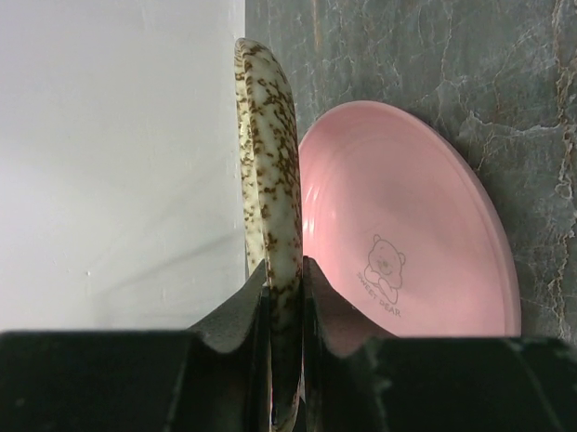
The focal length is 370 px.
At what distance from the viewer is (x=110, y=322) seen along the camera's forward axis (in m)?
0.489

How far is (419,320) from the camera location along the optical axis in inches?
7.98

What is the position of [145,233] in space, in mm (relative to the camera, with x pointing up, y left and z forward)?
(-23, 184, 471)

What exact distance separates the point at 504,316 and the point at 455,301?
0.087 ft

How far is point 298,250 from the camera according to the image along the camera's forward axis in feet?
0.368

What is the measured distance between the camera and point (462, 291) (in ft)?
0.573

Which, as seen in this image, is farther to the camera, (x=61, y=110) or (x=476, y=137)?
(x=61, y=110)

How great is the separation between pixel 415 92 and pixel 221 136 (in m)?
0.319

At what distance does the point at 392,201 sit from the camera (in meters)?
0.213

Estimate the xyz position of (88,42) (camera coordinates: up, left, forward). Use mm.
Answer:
(182, 209, 381)

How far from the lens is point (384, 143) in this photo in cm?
20.6

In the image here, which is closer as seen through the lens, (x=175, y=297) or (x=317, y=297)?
(x=317, y=297)

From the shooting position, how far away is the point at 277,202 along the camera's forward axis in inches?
4.30

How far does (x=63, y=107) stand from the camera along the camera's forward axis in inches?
15.36

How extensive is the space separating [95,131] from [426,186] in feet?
1.223

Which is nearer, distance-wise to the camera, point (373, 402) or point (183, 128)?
point (373, 402)

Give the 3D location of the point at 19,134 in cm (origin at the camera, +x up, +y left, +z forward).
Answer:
(8.6, 28.2, 38.1)

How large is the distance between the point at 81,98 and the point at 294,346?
40.0 centimetres

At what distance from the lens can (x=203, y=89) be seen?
17.45 inches

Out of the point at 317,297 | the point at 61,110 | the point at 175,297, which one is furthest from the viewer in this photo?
the point at 175,297

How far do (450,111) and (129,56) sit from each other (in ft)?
1.183

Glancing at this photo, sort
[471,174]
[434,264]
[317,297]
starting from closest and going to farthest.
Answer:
1. [317,297]
2. [471,174]
3. [434,264]
